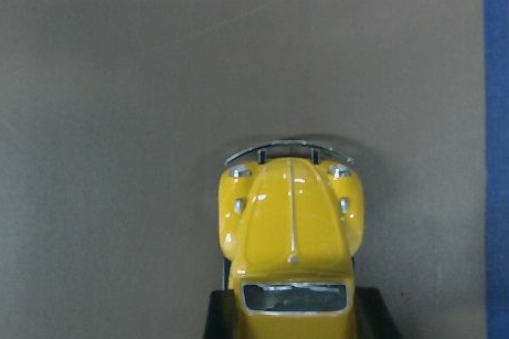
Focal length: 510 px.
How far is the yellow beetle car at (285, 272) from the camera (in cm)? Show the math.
Physical span: about 3.6 cm
Edges: (228, 272), (352, 272)
Span in the image = 352 - 228 = 124 px
Distance = focal length * physical span / span in the image = 510 * 3.6 / 124 = 14.8 cm
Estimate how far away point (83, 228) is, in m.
0.186
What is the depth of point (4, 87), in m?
0.187
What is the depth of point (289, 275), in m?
0.145
